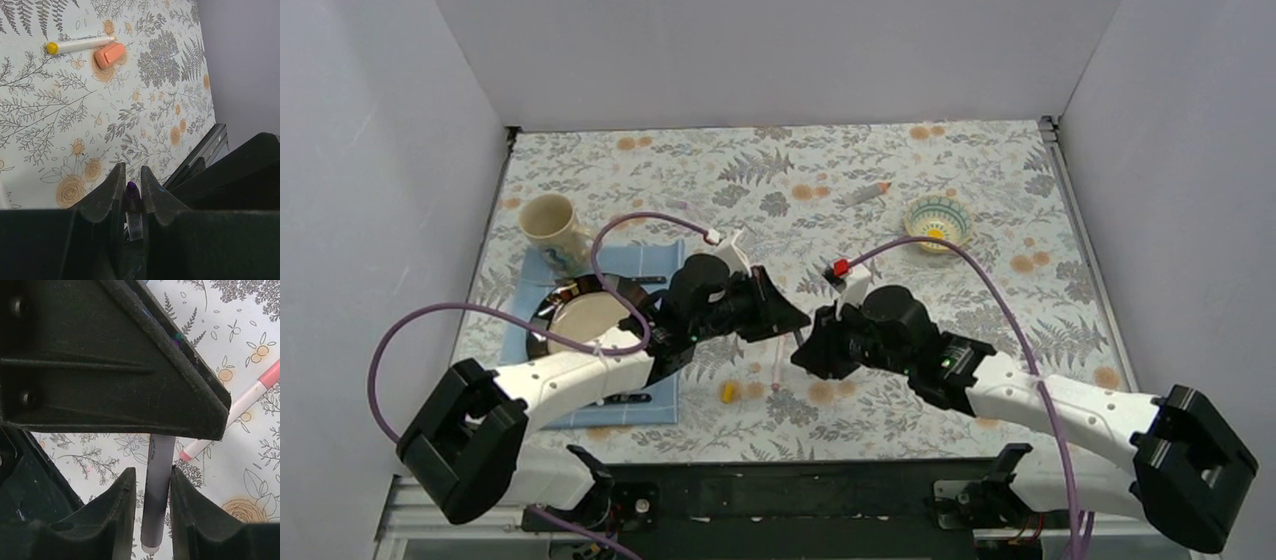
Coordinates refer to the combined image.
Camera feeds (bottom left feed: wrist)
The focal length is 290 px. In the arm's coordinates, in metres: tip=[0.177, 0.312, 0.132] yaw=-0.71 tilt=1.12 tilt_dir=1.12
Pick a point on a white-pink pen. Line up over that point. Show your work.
White-pink pen: at (251, 399)
Spot straight below the gripper: (217, 480)
Offset right in the picture ≈ 0.033 m
Offset up in the picture ≈ 0.067 m
Picture right, in the arm's axes = (cos(yaw), sin(yaw)) = (cos(-0.71), sin(-0.71)) = (0.758, -0.652)
Picture up, in the arm's axes = (-sin(yaw), cos(yaw)) = (0.652, 0.758)
Move = offset right × picture right + offset up × picture up = 0.033 × (0.758, -0.652) + 0.067 × (0.652, 0.758) = (0.069, 0.029) m
New position = tip + move = (0.177, 0.312) + (0.069, 0.029) = (0.246, 0.341) m
Distance to move = √(0.069² + 0.029²) = 0.075 m
Already lined up (within 0.02 m)? 0.075 ≥ 0.02, so no
